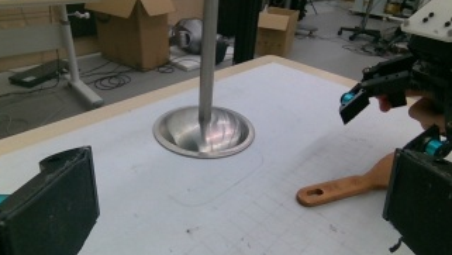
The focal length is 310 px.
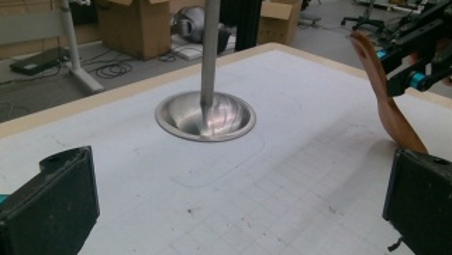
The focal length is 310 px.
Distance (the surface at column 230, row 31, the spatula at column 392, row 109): 2.525 metres
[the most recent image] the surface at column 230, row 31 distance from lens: 2.740 metres
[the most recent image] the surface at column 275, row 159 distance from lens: 0.382 metres
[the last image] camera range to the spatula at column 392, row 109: 0.356 metres
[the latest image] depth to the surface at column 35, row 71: 2.001 metres
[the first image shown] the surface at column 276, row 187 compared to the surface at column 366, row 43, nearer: The surface at column 276, row 187
